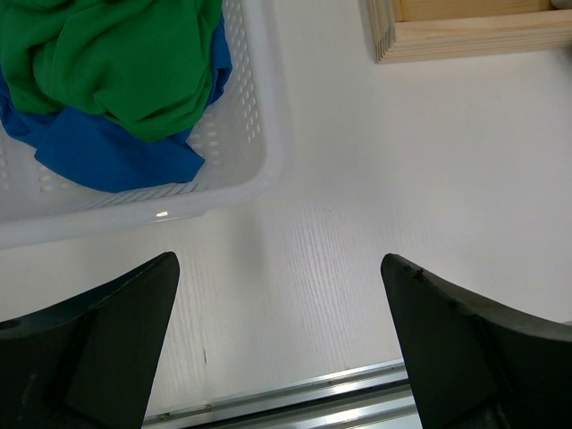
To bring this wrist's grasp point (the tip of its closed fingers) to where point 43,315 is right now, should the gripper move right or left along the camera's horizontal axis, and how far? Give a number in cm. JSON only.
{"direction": "left", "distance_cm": 5.6}

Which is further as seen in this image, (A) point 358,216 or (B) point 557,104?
(B) point 557,104

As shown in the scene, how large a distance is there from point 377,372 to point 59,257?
327 millimetres

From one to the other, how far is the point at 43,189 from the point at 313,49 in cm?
29.5

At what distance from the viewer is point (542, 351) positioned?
59 millimetres

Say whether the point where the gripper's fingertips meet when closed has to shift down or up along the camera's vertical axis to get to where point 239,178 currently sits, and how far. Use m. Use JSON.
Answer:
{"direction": "up", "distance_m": 0.048}

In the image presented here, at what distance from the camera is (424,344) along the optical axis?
108 mm

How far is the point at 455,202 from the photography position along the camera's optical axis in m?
0.369

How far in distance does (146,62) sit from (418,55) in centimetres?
26.7

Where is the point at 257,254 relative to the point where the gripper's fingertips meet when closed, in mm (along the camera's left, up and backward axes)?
(27, -16, -192)

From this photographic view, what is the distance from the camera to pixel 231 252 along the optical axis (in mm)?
339

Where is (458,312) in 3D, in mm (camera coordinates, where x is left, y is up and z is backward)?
(-43, -24, -86)

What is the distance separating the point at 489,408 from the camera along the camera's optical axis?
0.075 meters

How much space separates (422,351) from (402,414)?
30.0 cm

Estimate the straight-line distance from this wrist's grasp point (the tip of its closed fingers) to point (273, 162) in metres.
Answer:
0.113

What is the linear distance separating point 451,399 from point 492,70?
15.91 inches

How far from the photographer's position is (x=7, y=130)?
0.297 metres

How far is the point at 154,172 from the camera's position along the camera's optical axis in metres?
0.297

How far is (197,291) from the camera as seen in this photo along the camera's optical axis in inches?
13.11

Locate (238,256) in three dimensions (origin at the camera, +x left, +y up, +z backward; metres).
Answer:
(0.048, -0.037, -0.339)

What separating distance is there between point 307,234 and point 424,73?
0.215 metres

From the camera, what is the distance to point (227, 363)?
0.334 meters

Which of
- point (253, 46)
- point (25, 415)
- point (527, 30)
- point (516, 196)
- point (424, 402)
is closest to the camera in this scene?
point (25, 415)

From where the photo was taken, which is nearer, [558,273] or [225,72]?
[225,72]

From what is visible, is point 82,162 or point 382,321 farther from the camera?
point 382,321

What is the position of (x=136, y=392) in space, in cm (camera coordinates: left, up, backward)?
(4.6, -5.4, -10.6)

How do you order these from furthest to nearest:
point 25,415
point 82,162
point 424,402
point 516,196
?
point 516,196, point 82,162, point 424,402, point 25,415
